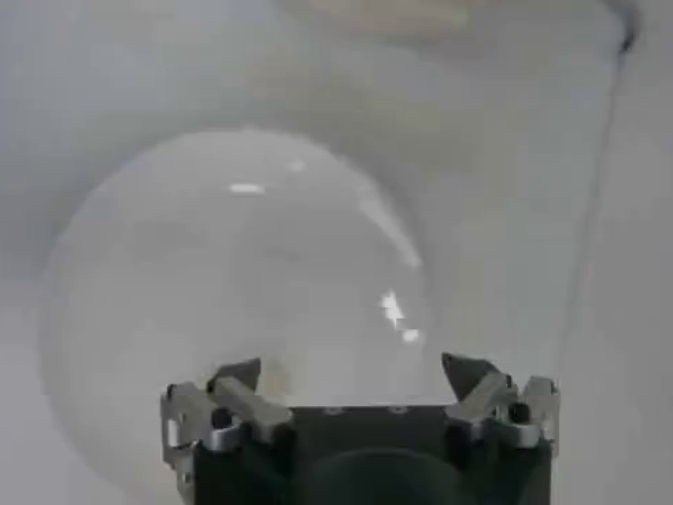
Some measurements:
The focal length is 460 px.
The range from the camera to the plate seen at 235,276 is 37 cm.
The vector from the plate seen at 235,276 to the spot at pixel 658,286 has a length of 37 cm.
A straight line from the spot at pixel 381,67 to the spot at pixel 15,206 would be 32 cm long.
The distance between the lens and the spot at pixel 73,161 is 34 cm.
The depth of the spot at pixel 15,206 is 33 cm.
